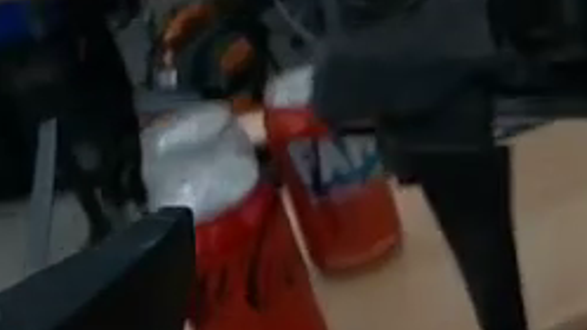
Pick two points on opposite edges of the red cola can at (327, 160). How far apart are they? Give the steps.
Physical size ≈ 12.9 cm
Edge pixels: (295, 72), (367, 266)
Size in the image = √((367 - 295)² + (266 - 72)²) = 207 px
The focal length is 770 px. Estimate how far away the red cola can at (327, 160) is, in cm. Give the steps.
Distance from the camera = focal length × physical size / size in the image = 770 × 12.9 / 207 = 48.0 cm
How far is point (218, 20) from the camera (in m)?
2.378
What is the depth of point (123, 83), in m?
2.991
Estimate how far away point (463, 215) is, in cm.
18.9
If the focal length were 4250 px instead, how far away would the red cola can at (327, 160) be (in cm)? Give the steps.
Distance from the camera = focal length × physical size / size in the image = 4250 × 12.9 / 207 = 264.9 cm
